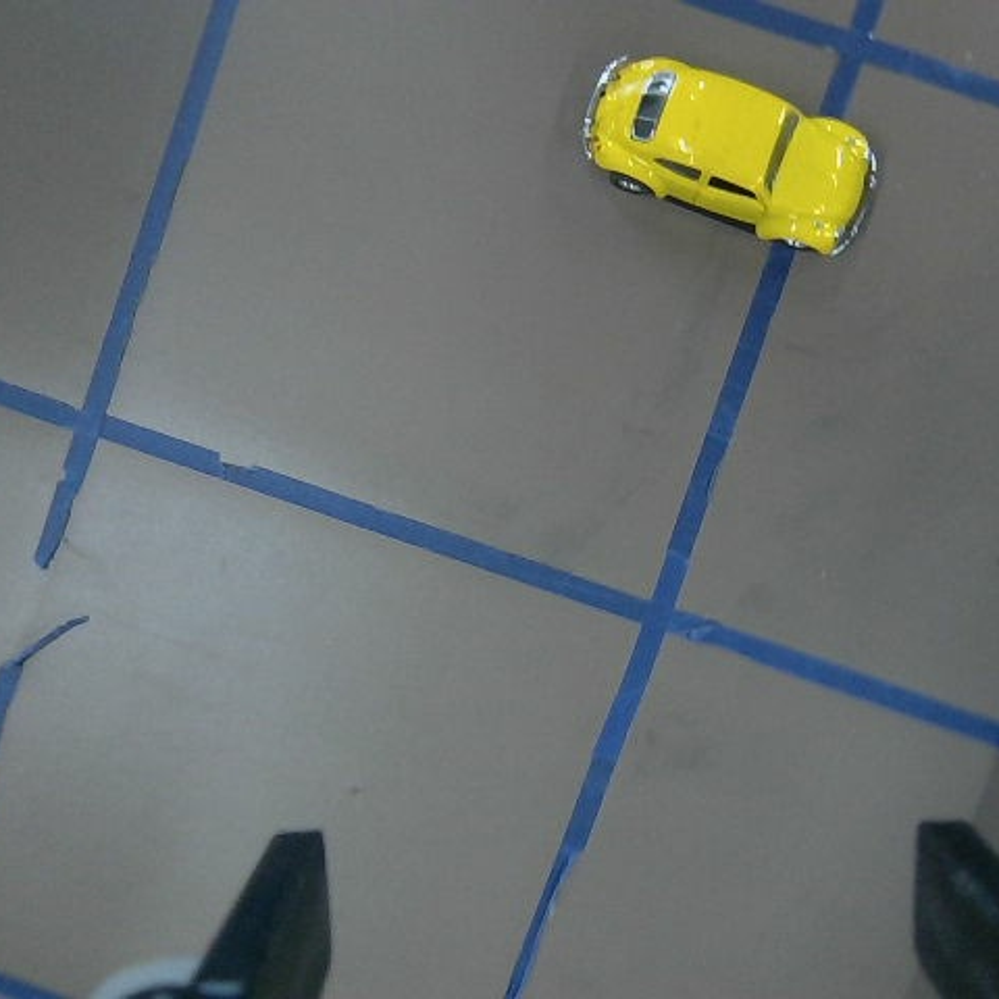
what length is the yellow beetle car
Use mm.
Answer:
115 mm
